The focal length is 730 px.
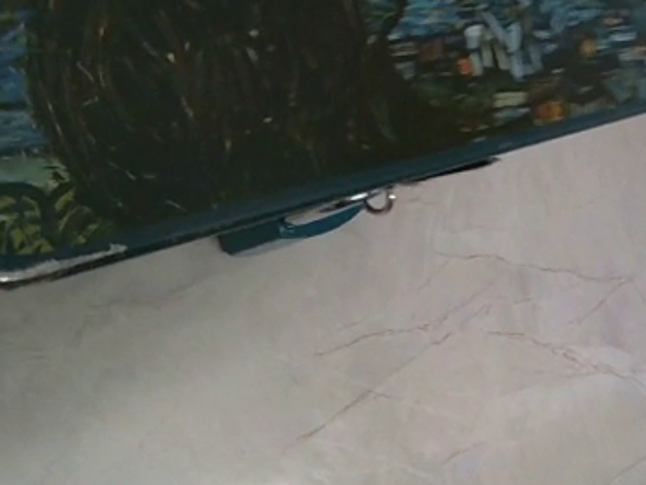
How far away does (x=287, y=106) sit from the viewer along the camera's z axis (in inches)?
3.74

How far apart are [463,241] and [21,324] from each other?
5.00 inches

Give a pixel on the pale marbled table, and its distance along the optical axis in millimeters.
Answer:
[537,391], 235 millimeters

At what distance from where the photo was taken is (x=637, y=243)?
0.276m

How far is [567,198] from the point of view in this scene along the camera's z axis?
25.1cm

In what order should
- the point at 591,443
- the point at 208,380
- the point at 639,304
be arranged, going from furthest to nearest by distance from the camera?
1. the point at 639,304
2. the point at 591,443
3. the point at 208,380

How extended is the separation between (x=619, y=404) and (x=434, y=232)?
0.113 meters

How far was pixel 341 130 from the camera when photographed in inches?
3.92

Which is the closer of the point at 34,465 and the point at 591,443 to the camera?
the point at 34,465

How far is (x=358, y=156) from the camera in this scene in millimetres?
101

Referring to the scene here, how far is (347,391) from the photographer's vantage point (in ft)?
0.622

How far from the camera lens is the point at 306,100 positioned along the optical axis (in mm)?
97

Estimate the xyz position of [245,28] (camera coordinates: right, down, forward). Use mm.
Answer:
(-9, -26, 92)

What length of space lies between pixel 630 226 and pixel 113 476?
211 mm

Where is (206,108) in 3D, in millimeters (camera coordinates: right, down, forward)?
(-14, -16, 88)

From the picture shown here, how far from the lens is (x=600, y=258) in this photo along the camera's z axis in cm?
26.1

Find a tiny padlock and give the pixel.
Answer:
(323, 219)

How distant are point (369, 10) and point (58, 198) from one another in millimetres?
52

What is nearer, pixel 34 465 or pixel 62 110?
pixel 62 110
